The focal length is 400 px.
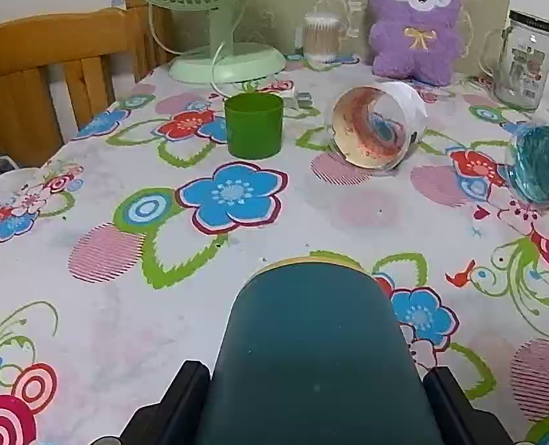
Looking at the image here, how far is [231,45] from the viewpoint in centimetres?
55.0

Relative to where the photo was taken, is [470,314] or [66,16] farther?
[66,16]

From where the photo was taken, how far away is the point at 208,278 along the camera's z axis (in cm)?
23.8

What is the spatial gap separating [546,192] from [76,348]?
1.211 feet

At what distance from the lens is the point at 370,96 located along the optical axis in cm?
31.7

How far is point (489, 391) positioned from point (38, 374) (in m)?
0.241

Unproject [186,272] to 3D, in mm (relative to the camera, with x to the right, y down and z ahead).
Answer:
(-55, 30, 243)

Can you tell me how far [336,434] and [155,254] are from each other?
210 mm

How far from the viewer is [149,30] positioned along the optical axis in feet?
1.997

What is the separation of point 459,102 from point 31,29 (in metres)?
0.764

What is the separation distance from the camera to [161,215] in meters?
0.290

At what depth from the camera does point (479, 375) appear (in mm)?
176

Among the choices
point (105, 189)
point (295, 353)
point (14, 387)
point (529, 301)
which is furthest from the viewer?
point (105, 189)

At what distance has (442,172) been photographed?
331mm

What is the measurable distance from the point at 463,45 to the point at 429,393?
0.651m

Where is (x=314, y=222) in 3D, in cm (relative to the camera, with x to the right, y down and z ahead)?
(2.8, 0.0, 27.8)

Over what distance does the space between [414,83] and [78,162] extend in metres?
0.446

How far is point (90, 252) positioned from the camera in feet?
0.854

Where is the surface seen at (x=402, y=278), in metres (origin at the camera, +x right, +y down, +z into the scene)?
(0.078, 0.033, 0.233)

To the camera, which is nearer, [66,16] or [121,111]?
[121,111]

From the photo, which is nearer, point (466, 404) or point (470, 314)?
point (466, 404)

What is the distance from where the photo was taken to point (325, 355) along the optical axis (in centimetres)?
9.3

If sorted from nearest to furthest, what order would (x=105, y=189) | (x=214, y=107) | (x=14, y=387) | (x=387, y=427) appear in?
1. (x=387, y=427)
2. (x=14, y=387)
3. (x=105, y=189)
4. (x=214, y=107)
